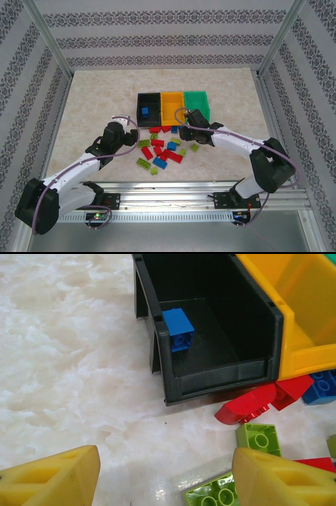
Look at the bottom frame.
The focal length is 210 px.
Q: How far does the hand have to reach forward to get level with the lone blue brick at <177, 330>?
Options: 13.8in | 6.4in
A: 6.4in
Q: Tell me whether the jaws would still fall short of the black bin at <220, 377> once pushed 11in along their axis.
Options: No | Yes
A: No
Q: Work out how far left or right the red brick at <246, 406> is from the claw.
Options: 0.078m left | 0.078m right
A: 0.078m right
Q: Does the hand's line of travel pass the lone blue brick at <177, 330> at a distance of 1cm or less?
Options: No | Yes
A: No
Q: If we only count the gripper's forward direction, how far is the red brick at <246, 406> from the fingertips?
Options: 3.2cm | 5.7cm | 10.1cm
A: 10.1cm
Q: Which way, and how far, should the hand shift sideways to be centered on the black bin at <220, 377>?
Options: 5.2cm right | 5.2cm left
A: 5.2cm right
